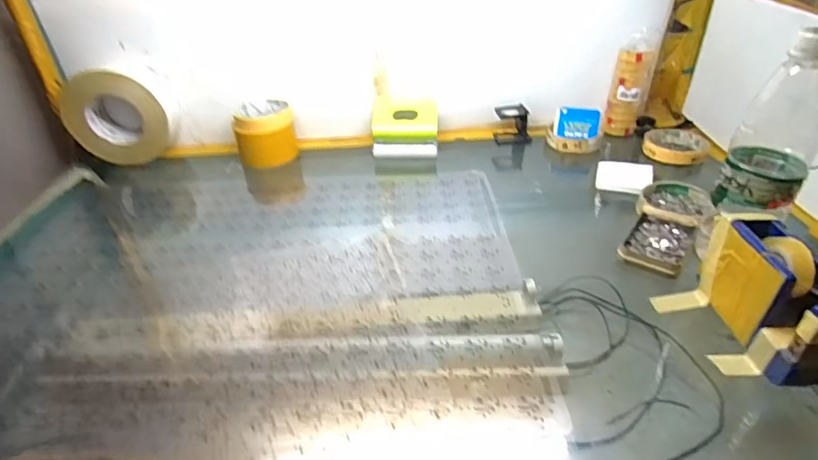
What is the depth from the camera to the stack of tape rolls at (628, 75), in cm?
75.1
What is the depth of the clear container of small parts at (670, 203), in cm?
56.9
